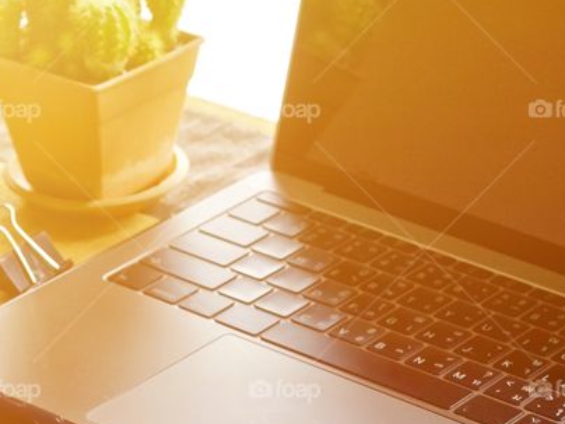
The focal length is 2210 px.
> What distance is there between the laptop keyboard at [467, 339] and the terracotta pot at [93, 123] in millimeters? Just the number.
211
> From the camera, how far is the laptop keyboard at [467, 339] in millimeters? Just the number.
881
